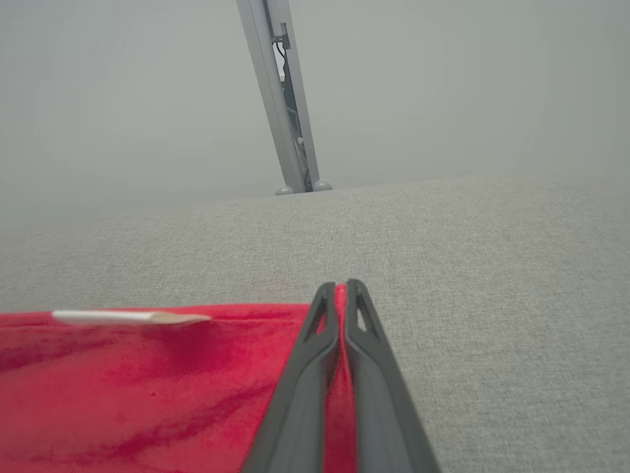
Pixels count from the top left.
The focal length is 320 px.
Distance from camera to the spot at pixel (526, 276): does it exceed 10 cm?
Yes.
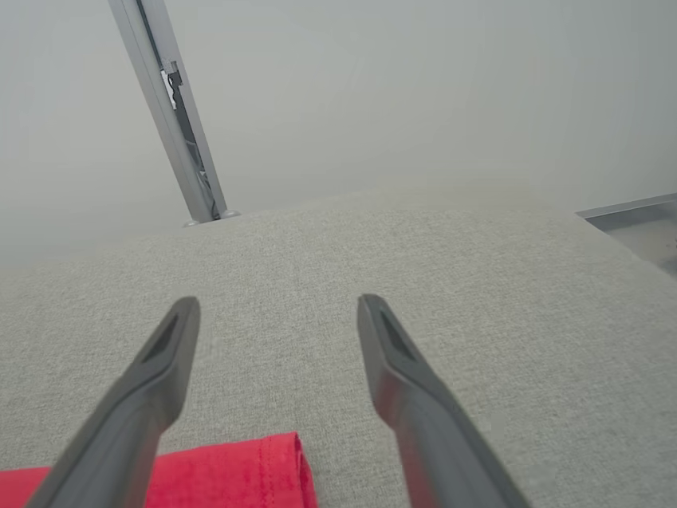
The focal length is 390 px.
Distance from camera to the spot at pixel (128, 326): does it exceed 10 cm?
Yes.
